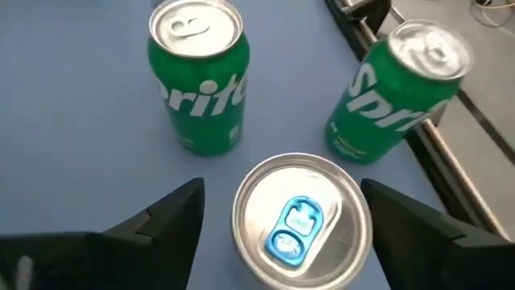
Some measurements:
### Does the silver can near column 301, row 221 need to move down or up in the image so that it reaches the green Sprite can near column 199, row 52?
up

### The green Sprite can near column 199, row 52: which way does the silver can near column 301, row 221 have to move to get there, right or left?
left

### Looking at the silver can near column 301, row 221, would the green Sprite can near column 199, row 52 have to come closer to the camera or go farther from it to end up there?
closer

